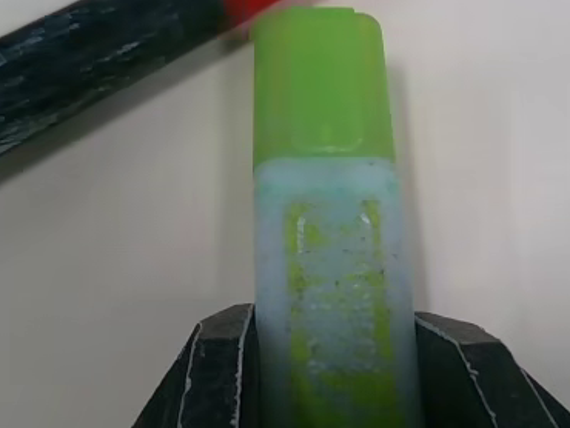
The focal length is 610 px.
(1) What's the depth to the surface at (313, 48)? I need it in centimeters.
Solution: 10.5
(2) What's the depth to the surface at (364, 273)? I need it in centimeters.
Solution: 8.7
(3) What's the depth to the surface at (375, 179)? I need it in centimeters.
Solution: 9.5
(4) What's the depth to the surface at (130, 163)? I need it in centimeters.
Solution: 12.6
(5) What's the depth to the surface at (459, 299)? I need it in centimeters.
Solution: 11.8
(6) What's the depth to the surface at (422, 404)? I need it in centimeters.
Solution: 8.0
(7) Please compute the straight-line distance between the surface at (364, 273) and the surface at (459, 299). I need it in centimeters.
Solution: 4.0
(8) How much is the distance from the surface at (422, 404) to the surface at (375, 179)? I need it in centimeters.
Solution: 3.4
